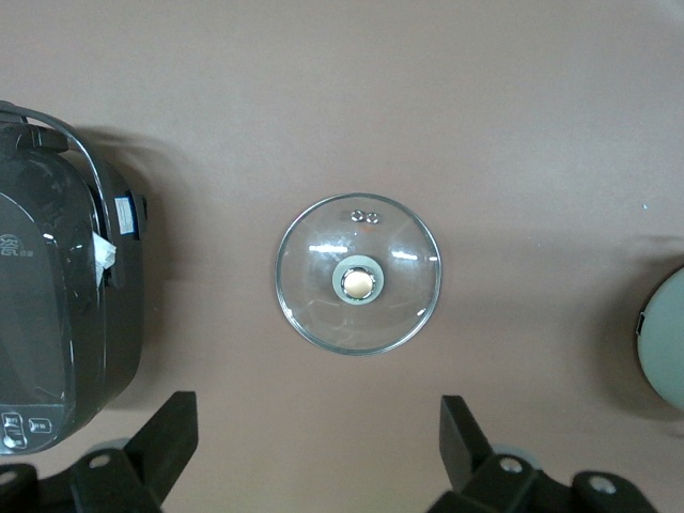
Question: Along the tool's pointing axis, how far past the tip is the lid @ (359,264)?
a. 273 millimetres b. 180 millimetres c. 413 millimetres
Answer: c.

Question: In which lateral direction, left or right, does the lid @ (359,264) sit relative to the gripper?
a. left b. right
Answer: b.

